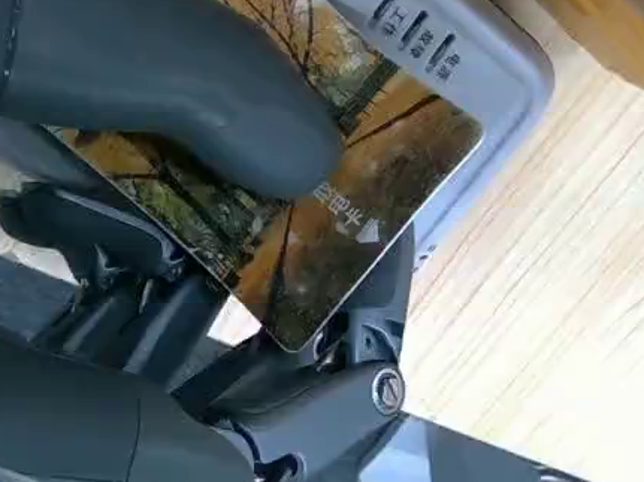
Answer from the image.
Measured from the camera, the spot at pixel [641, 411] sits behind the spot at pixel [629, 112] by 60mm.
Measured from the camera, the spot at pixel [632, 161] sits behind the spot at pixel [492, 58] by 49mm.
The depth of the spot at pixel [571, 202] is 195mm.
Measured in 3D, the distance from the spot at pixel [632, 161] to the spot at pixel [571, 202] is 21mm.
The picture puts the spot at pixel [550, 275] at a depth of 207mm.
The range from the camera to the spot at pixel [611, 184] is 195mm.
The distance from the spot at pixel [550, 275] to the spot at pixel [492, 58] is 88mm.
Straight-line distance, the spot at pixel [641, 411] to the spot at pixel [629, 112]: 124mm.
